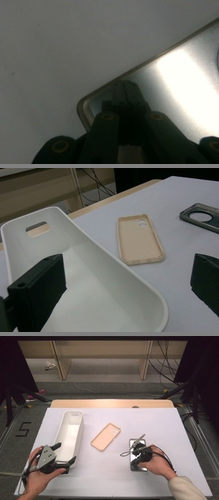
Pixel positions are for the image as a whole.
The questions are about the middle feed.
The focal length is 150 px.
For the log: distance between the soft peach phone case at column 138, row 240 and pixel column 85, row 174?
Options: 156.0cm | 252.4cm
156.0cm
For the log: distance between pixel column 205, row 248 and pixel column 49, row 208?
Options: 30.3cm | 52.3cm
30.3cm
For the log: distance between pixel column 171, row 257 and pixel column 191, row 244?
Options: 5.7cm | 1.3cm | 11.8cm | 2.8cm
5.7cm
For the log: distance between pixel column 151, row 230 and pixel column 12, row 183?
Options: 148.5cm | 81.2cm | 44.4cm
148.5cm
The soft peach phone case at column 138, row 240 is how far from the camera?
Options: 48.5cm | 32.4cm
32.4cm
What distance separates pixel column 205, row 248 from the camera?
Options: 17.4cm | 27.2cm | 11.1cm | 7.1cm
27.2cm
